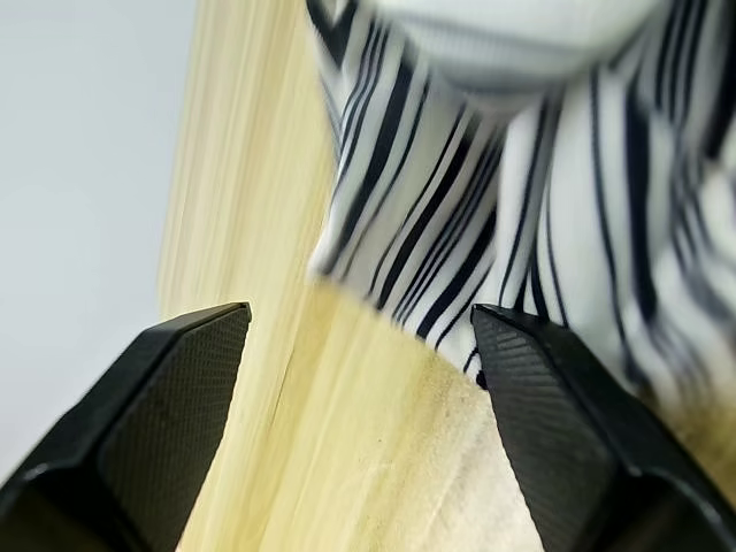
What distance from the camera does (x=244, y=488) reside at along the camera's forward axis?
0.25 m

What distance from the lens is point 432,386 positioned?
0.375 ft

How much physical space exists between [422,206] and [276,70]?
0.22 meters

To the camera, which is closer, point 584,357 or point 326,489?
point 584,357

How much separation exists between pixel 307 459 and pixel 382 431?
70mm

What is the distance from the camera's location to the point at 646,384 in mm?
71

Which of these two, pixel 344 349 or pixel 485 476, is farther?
pixel 344 349

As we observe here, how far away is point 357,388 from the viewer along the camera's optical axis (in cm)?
14.9

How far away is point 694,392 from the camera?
6.6 centimetres

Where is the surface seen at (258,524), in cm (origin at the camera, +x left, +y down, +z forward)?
(7.3, 15.0, 22.7)

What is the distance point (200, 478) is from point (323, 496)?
110 millimetres

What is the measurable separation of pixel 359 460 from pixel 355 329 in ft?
0.18

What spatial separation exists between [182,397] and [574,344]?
7.7 cm

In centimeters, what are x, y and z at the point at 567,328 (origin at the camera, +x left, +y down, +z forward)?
(-4.4, 0.7, 7.8)

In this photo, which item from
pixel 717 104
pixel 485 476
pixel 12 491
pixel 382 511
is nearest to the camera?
pixel 12 491

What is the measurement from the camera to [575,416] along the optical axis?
5.5 cm

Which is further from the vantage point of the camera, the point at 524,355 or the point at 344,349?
the point at 344,349

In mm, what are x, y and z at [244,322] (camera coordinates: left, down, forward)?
(35, 8, 98)

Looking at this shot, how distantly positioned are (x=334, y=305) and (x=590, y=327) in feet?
0.37

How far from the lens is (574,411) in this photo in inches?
2.17

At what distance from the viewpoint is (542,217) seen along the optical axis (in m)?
0.09

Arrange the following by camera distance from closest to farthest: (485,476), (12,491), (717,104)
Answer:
(12,491)
(717,104)
(485,476)

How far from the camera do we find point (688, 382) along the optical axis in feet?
0.22
